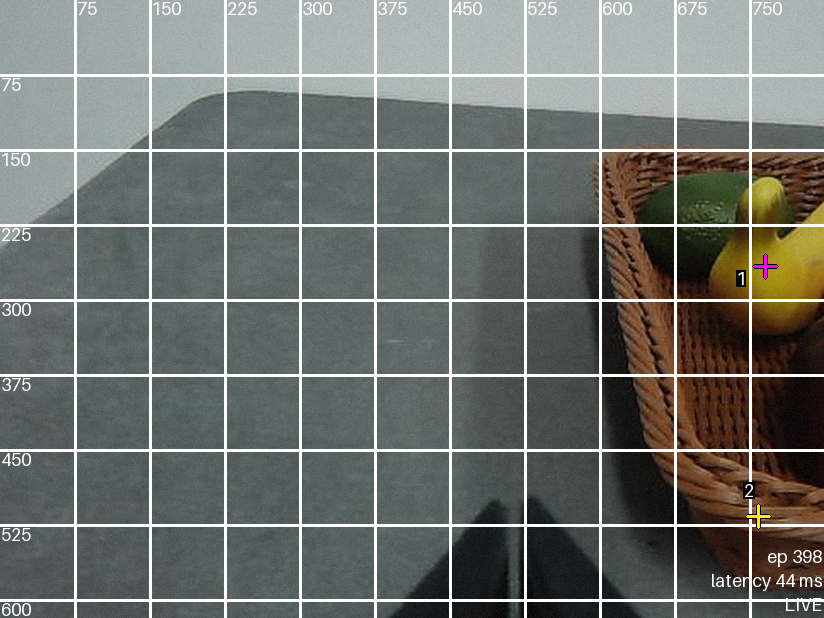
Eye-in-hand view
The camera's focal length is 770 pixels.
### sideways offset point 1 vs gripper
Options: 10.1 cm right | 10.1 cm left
10.1 cm right

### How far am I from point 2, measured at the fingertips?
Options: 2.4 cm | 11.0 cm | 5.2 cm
11.0 cm

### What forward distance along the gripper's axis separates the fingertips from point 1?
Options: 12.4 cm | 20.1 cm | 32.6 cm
20.1 cm

